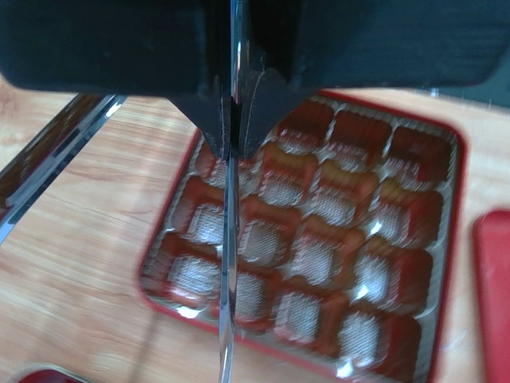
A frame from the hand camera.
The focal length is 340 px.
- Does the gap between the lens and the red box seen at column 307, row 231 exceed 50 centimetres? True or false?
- false
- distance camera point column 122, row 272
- 26.1 centimetres
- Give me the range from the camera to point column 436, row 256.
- 21.8 centimetres
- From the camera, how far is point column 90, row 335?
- 24.4 centimetres
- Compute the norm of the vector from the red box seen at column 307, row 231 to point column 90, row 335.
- 17.7 centimetres
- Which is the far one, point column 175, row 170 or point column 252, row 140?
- point column 175, row 170
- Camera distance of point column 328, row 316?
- 23.2 centimetres
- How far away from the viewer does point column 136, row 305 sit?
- 25.3 centimetres
